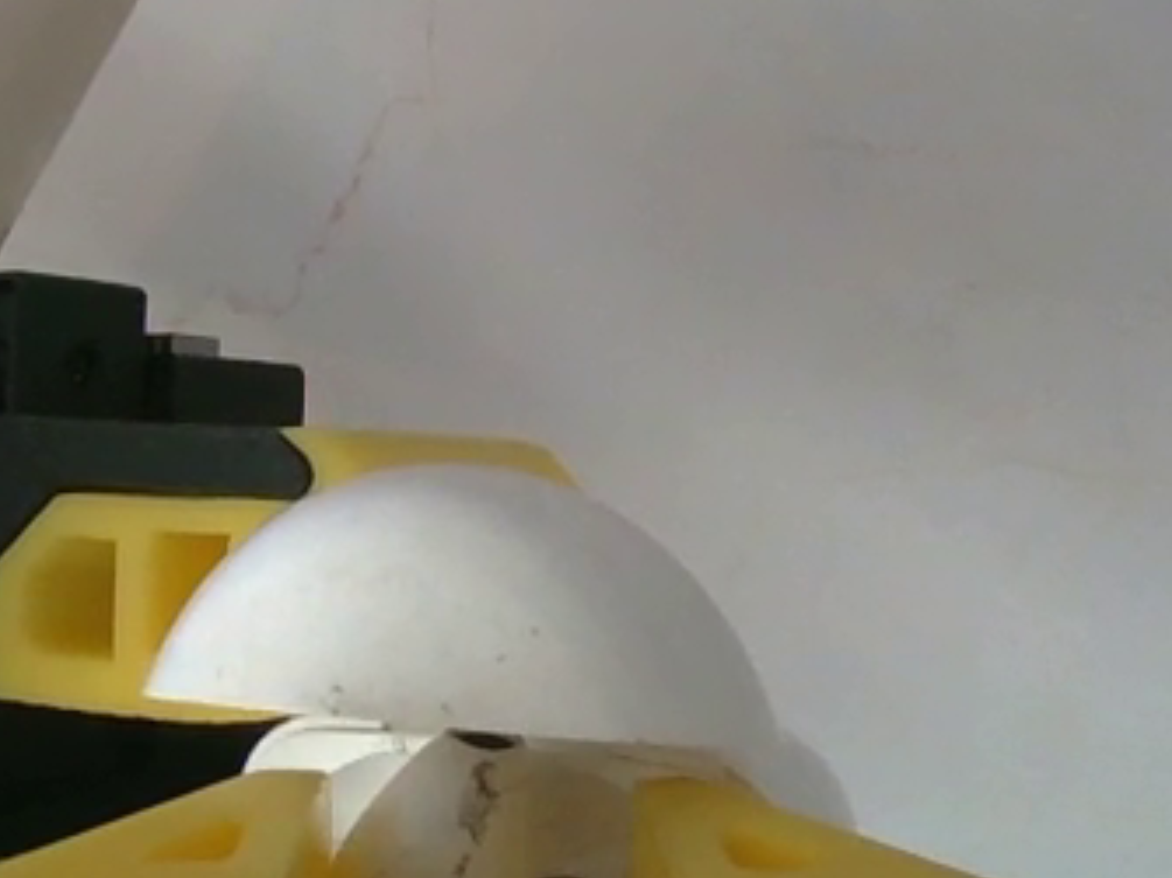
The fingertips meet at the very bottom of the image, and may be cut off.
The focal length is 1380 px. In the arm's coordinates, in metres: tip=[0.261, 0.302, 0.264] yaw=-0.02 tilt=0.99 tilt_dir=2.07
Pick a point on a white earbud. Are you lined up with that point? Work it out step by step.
White earbud: at (502, 865)
Where the gripper would land if lowered straight down: (484, 839)
Gap right in the image ~ 0.004 m
Gap up in the image ~ -0.002 m
Image right, in the arm's axes = (cos(yaw), sin(yaw)) = (cos(-0.02), sin(-0.02)) = (1.000, -0.020)
Image up, in the arm's axes = (-sin(yaw), cos(yaw)) = (0.020, 1.000)
Move = gap right * image right + gap up * image up = 0.004 * (1.000, -0.020) + (-0.002) * (0.020, 1.000) = (0.004, -0.002) m
Target = tip + move = (0.261, 0.302) + (0.004, -0.002) = (0.265, 0.300) m
Distance to move = sqrt(0.004**2 + (-0.002)**2) = 0.004 m
Lined up (within 0.02 m)? 0.004 < 0.02, so yes
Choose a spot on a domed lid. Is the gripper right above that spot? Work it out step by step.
Domed lid: at (456, 610)
Where the gripper would land if lowered straight down: (484, 839)
Gap right in the image ~ 0.008 m (measured parallel to the ground, though from here the point appears left of the landing spot)
Gap up in the image ~ 0.013 m
Image right, in the arm's axes = (cos(yaw), sin(yaw)) = (cos(-0.02), sin(-0.02)) = (1.000, -0.020)
Image up, in the arm's axes = (-sin(yaw), cos(yaw)) = (0.020, 1.000)
Move = gap right * image right + gap up * image up = 0.008 * (1.000, -0.020) + 0.013 * (0.020, 1.000) = (0.008, 0.013) m
Target = tip + move = (0.261, 0.302) + (0.008, 0.013) = (0.269, 0.315) m
Distance to move = sqrt(0.008**2 + 0.013**2) = 0.015 m
Lined up (within 0.02 m)? 0.015 < 0.02, so yes
